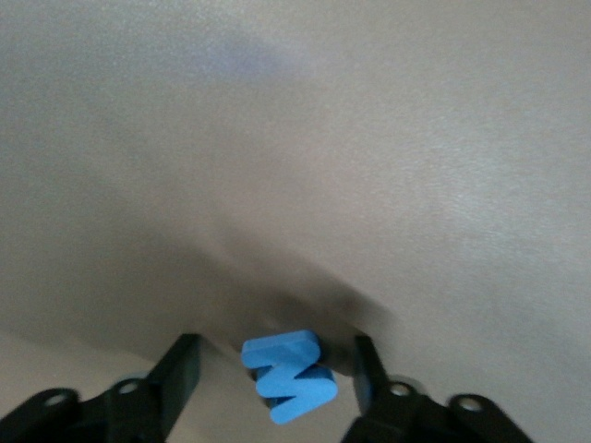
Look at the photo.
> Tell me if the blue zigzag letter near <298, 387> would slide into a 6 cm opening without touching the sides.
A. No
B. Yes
B.
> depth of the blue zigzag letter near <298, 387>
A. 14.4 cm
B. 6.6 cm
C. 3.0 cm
A.
